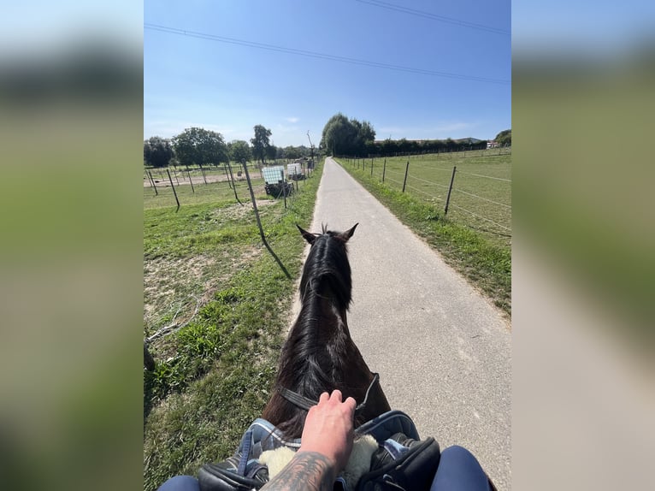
the horse at pixel (323, 343) depth value:
105.8 cm.
